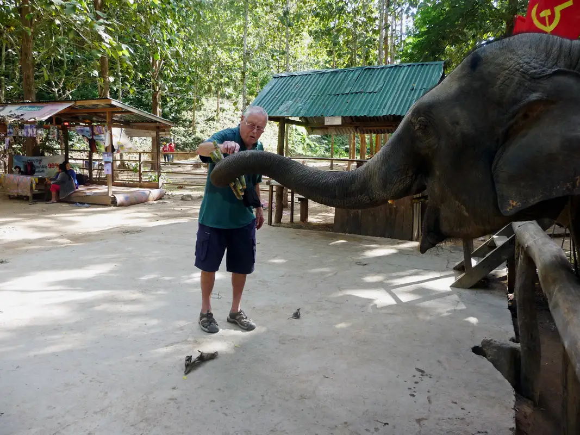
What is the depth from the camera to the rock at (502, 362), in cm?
312.7
